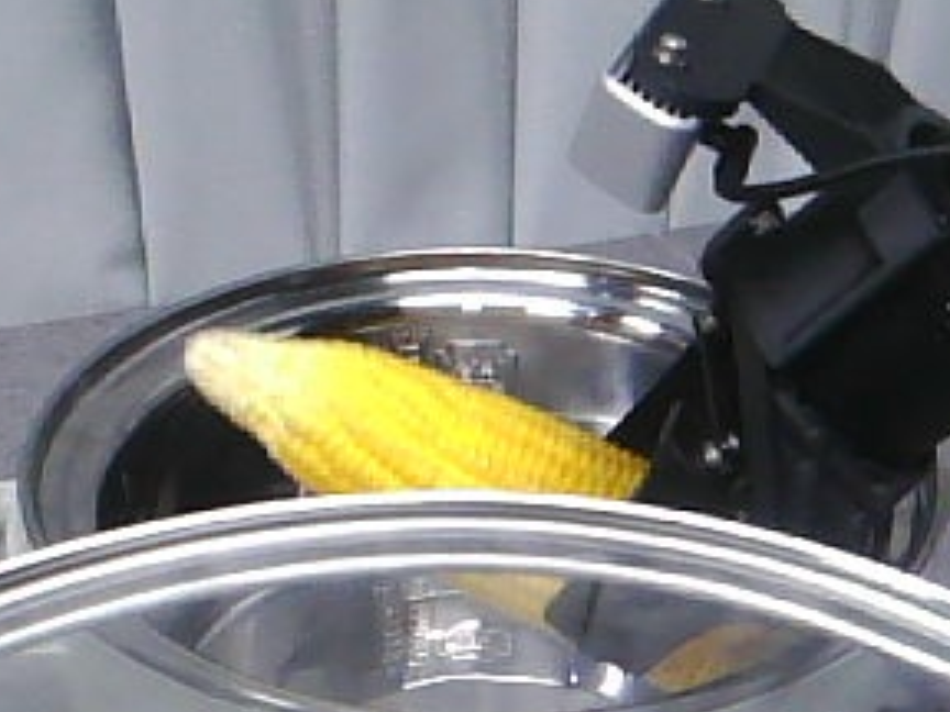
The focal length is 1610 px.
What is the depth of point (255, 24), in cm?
72.2
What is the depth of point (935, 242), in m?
0.334
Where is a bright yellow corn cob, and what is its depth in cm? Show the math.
Position in the image: (400, 423)
Opposite edges: (212, 406), (606, 440)
Size in pixels = sqrt((606 - 212)^2 + (440 - 406)^2) = 395 px
True size: about 11.0 cm
Distance from the camera = focal length * true size / size in pixels = 1610 * 11.0 / 395 = 44.8 cm
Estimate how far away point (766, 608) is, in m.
0.181
